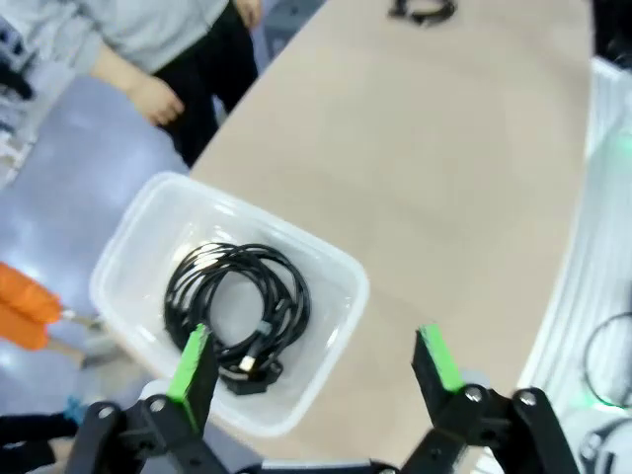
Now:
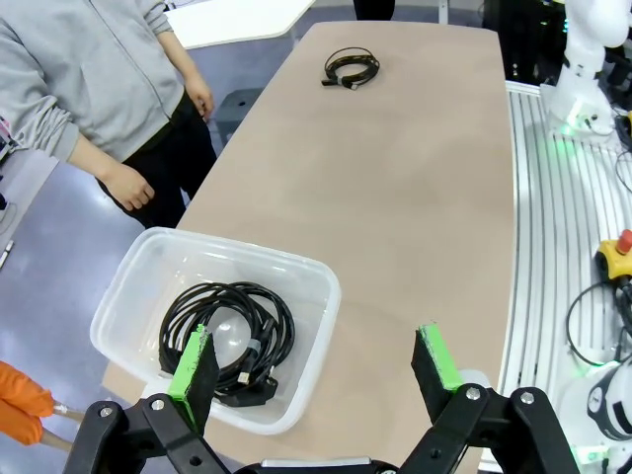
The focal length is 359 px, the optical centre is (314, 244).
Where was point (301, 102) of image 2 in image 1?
[360, 32]
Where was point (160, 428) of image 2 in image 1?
on the gripper
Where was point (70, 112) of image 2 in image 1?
[93, 19]
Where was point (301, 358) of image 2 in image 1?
[313, 346]
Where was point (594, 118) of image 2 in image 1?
out of view
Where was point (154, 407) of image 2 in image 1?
on the gripper
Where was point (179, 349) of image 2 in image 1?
[184, 309]
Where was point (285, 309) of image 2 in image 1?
[304, 287]
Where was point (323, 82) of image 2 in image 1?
[390, 11]
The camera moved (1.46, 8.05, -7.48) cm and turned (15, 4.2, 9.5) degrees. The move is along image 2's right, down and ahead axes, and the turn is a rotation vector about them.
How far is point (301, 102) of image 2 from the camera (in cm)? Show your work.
Same point in image 1: (360, 32)
Lens distortion: too large to triangulate
Depth by eye ≈ 79.3 cm
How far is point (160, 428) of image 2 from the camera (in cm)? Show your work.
Same point in image 1: it moves with the camera, so can't triangulate
Depth by eye ≈ 8.4 cm
